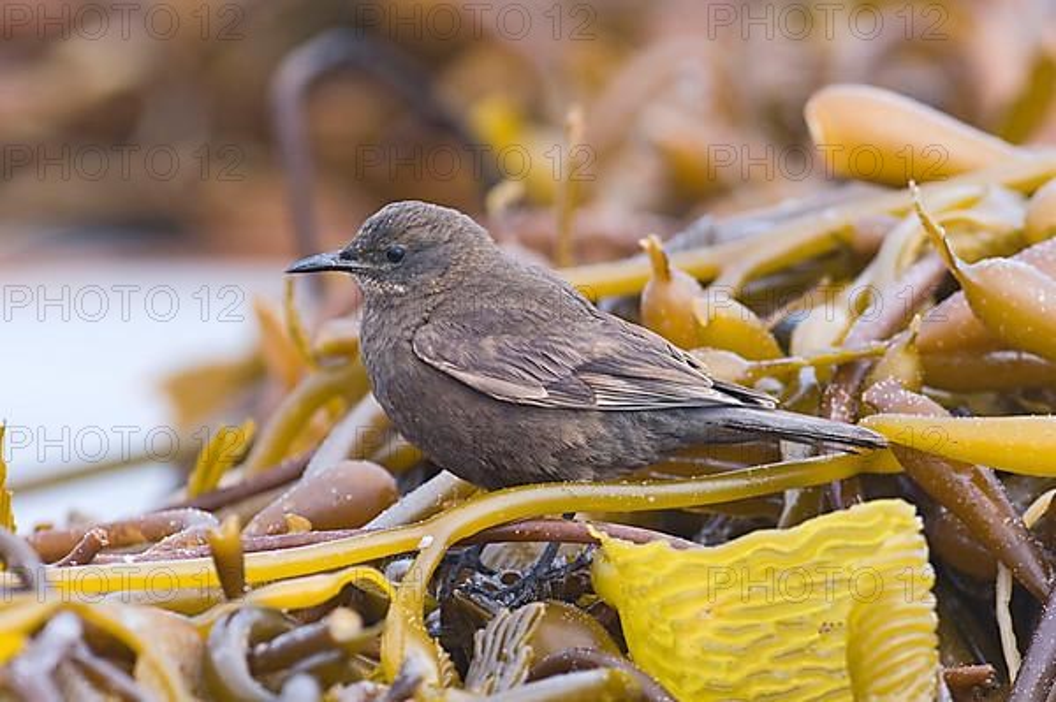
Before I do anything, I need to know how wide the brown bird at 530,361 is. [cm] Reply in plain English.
To grasp the brown bird at 530,361, the gripper must open about 7.0 centimetres.
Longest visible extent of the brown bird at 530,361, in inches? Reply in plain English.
Physically, the brown bird at 530,361 is about 7.9 inches in length.
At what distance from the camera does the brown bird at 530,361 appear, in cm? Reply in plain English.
The brown bird at 530,361 lies at roughly 76.1 centimetres from the camera.
